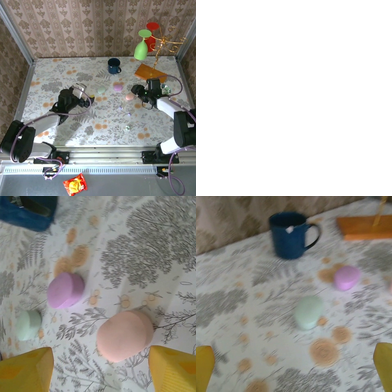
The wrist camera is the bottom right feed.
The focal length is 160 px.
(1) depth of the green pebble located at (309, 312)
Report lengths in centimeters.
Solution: It's about 25.4 centimeters away.
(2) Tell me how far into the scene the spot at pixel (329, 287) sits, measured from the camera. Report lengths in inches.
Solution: Somewhere near 12.8 inches.
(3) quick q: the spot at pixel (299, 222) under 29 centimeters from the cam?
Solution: No.
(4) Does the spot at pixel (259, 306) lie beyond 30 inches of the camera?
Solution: No.
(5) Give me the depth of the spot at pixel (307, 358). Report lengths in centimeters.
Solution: Close to 23.0 centimeters.
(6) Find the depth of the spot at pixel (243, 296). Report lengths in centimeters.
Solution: Somewhere near 31.7 centimeters.
